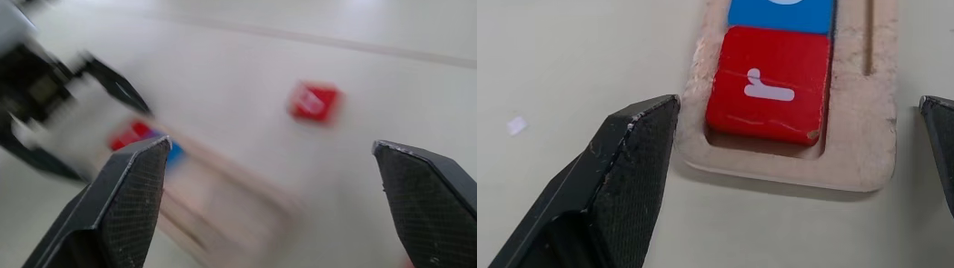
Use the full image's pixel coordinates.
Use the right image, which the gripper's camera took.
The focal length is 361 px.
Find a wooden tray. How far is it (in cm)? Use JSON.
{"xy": [859, 8], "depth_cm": 11.0}
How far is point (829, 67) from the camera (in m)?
0.10
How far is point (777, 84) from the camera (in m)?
0.09
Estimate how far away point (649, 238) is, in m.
0.08
